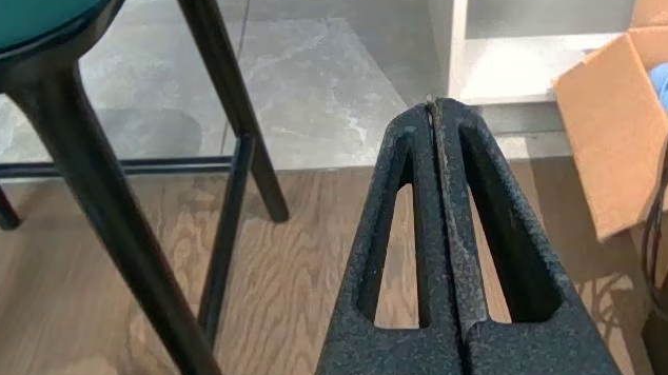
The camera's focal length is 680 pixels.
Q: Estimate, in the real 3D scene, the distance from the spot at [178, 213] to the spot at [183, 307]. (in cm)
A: It comes to 46 cm.
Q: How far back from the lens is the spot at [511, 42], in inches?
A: I'd estimate 42 in.
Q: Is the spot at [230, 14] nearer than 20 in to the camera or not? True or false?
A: false
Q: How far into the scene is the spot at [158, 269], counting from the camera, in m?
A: It's roughly 0.55 m from the lens.
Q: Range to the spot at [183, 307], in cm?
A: I'd estimate 59 cm.
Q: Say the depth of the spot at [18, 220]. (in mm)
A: Its depth is about 1042 mm.
